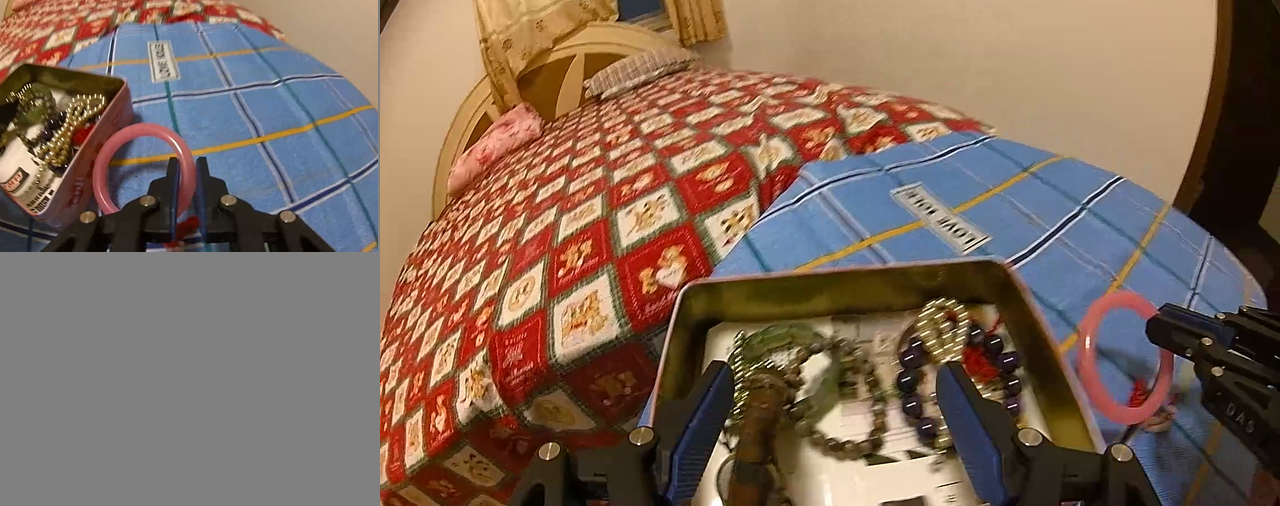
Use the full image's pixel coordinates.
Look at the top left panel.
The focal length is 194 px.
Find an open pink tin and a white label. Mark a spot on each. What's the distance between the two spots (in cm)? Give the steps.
Open pink tin: pixel (108, 132), depth ≈ 15.4 cm
White label: pixel (162, 61), depth ≈ 27.4 cm
Gap across the image ≈ 9.8 cm
Depth gap = 27.4 - 15.4 = 12.0 cm
Distance = √(gap across the image² + depth gap²) = √(9.8² + 12.0²) = 15.5 cm
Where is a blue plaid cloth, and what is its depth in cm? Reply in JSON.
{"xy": [286, 119], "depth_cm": 19.7}
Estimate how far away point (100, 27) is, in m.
0.392
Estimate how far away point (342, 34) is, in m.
0.796
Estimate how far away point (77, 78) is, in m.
0.201
